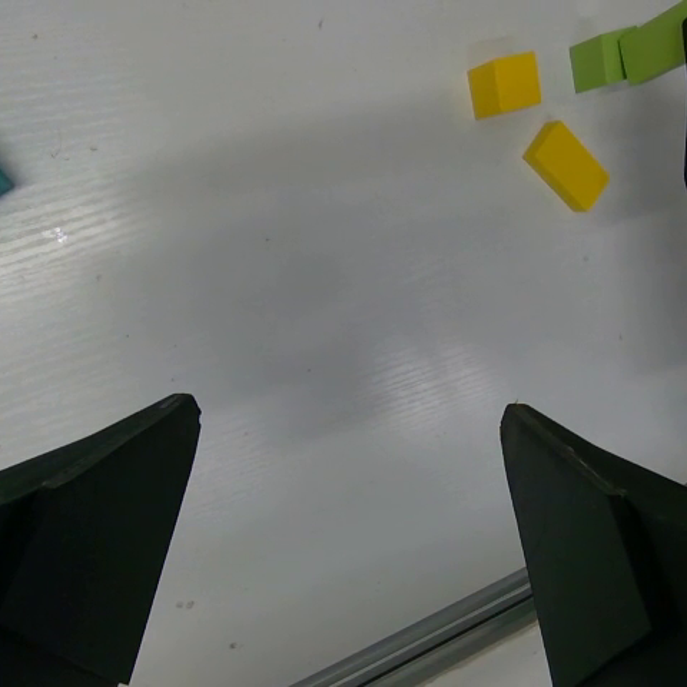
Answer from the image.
**To bring the yellow block at x=558, y=156 within the gripper's grasp, should the gripper travel toward the camera image's left side?**
No

**Seen from the wrist camera, if the gripper carried a box over to the light green block at x=650, y=49, which way would the gripper move, left or right?**
Right

